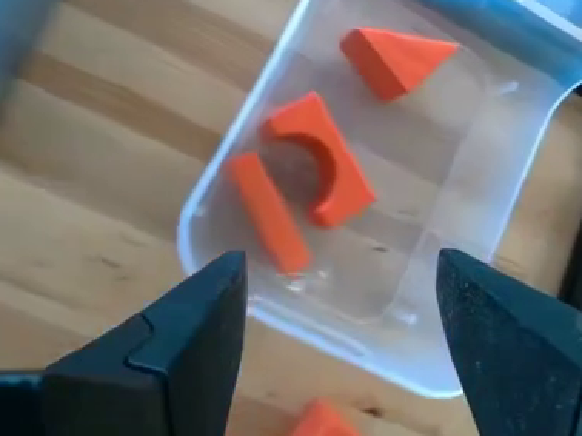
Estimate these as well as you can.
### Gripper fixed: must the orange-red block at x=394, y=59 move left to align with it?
yes

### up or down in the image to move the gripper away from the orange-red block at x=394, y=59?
down

